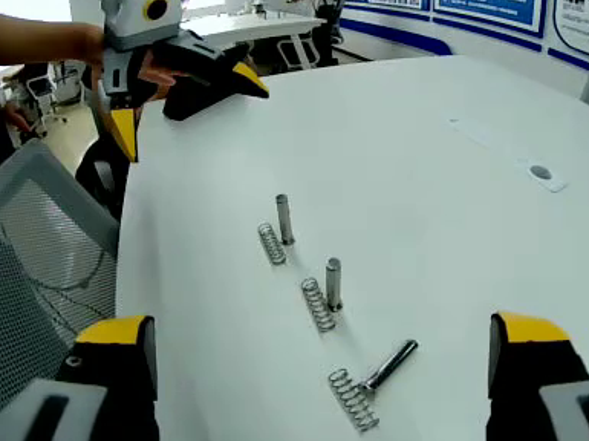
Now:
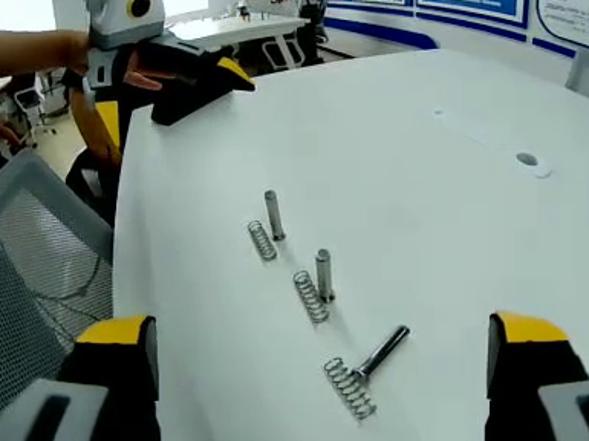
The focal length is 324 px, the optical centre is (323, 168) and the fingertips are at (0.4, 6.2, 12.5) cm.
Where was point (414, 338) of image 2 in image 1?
[422, 350]
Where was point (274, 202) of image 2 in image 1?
[285, 207]
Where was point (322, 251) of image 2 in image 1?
[332, 260]
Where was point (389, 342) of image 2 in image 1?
[397, 356]
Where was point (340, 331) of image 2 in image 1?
[346, 341]
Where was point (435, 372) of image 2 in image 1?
[441, 385]
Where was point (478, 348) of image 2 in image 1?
[479, 351]
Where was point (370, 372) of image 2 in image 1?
[377, 386]
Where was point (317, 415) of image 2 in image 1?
[319, 425]
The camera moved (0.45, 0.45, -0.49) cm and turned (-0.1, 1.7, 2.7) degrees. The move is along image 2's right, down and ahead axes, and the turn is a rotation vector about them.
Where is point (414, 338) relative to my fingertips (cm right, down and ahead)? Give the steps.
Same point in image 1: (422, 350)
Lens distortion: too large to triangulate
Estimated depth ~ 23.0 cm
Right of the camera ~ 7.4 cm
Down from the camera ~ 13.8 cm
From the fingertips = (right, down, depth) - fingertips = (7.4, 13.8, 23.0) - (0.4, 6.2, 12.5) = (7.0, 7.6, 10.5) cm
Would the fingertips close on that exact spot? no
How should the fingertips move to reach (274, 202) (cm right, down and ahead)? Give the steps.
Same point in image 1: (285, 207)
Lens distortion: small
With the camera's turn undone = (285, 207) rotated by (0.1, -1.7, -2.7) degrees = (277, 209)
Shift in y = 209 - 202 = 7 px, too small to triangulate
Estimated depth ~ 31.5 cm
Right of the camera = (x - centre x) * depth / focal length = (274 - 323) * 31.5 / 324 = -4.8 cm
Down from the camera = (y - centre y) * depth / focal length = (202 - 168) * 31.5 / 324 = 3.3 cm
From the fingertips = (right, down, depth) - fingertips = (-4.8, 3.3, 31.5) - (0.4, 6.2, 12.5) = (-5.2, -2.9, 19.0) cm
Would the fingertips close on that exact spot? no
